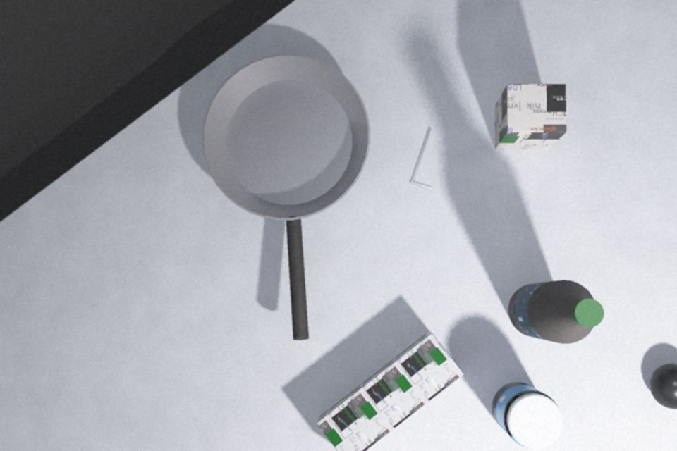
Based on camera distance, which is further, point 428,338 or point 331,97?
point 331,97

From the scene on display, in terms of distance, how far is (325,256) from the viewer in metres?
1.162

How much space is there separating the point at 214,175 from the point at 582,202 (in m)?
0.527

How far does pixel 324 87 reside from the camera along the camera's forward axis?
3.861 ft

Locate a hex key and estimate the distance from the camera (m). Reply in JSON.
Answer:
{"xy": [419, 162], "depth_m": 1.165}

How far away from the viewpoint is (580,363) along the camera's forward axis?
112.8 centimetres

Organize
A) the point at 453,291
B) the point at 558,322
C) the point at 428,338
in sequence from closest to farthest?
the point at 558,322
the point at 428,338
the point at 453,291

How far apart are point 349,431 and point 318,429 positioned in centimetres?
8.4

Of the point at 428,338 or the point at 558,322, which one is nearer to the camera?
the point at 558,322

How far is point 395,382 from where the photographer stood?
1.071 meters

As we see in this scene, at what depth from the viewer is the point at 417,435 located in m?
1.131

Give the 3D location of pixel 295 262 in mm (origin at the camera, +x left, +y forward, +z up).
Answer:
(59, 1107, -51)

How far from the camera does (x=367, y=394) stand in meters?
1.072

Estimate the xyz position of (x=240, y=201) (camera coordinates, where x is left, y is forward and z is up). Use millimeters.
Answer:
(139, 1137, 33)

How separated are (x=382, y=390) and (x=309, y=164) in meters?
0.341

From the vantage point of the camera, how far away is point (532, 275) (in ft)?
3.752

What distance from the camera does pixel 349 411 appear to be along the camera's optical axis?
3.512 feet

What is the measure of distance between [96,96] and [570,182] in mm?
718

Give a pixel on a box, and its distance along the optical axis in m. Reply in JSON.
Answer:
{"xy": [390, 395], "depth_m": 1.070}
